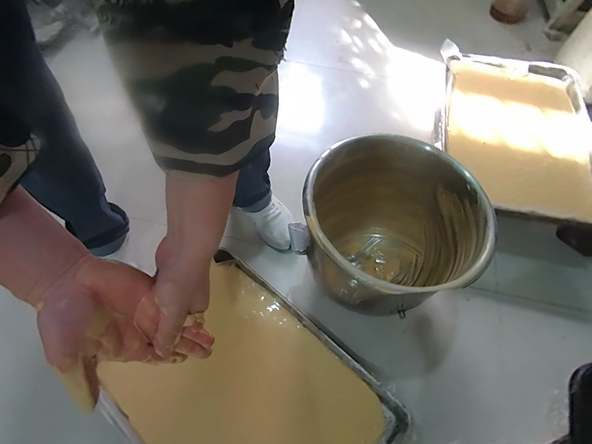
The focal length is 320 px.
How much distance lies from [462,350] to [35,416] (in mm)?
989

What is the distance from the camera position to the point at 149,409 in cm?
63.9

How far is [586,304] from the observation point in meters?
0.796

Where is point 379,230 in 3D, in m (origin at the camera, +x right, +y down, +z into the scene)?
(0.226, 0.024, 0.859)

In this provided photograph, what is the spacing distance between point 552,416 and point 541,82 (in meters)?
0.989

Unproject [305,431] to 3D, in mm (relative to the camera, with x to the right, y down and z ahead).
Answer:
(20, 442, 658)

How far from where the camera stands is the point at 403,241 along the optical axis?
0.826 metres

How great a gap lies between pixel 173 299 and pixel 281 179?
31.76 inches

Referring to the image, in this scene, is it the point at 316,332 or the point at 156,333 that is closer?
the point at 156,333

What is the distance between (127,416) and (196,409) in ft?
0.438

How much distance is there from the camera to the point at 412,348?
2.467 feet

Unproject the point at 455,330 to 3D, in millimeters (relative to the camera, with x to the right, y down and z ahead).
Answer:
(389, 266, 763)

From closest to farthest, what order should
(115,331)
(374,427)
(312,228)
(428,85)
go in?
(115,331)
(312,228)
(374,427)
(428,85)

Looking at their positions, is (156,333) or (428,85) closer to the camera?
(156,333)

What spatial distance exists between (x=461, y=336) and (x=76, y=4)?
5.845 ft

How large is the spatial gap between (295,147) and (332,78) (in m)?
0.375

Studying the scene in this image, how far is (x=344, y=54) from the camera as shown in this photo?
1349mm

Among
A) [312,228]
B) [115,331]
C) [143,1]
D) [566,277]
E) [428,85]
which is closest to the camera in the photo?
[143,1]

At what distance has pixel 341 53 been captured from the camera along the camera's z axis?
1.355 meters

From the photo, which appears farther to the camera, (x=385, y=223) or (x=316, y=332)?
(x=385, y=223)

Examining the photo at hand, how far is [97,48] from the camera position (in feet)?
4.369

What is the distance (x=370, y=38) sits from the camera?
1.408 m

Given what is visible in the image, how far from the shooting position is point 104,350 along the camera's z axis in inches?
12.27
